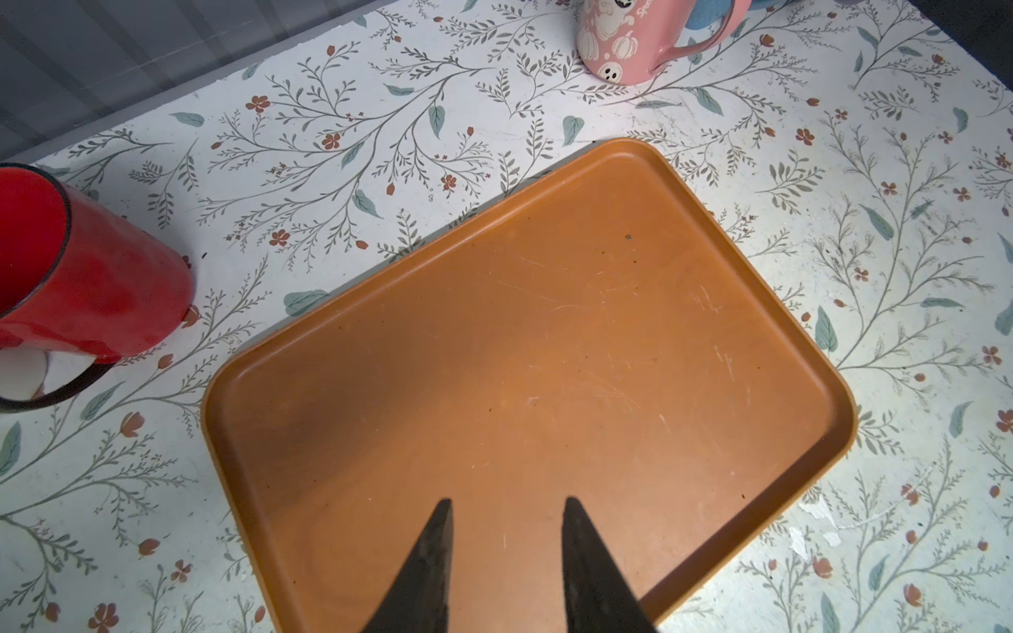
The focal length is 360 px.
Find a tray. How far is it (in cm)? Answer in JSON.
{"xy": [578, 350], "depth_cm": 25.7}
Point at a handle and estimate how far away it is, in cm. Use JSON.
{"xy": [673, 51], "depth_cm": 28.7}
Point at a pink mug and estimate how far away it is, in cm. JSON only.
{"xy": [628, 34], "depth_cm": 27.8}
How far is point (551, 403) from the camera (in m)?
0.247
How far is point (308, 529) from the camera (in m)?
0.223
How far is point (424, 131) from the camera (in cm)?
30.7
